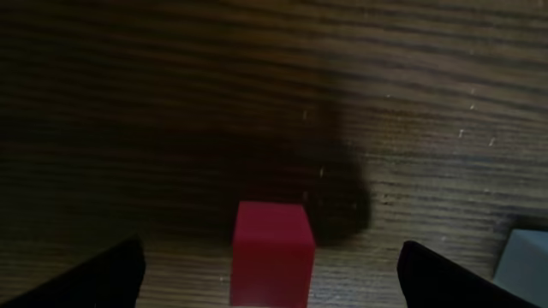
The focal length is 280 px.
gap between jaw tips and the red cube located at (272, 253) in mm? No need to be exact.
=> 12 mm.
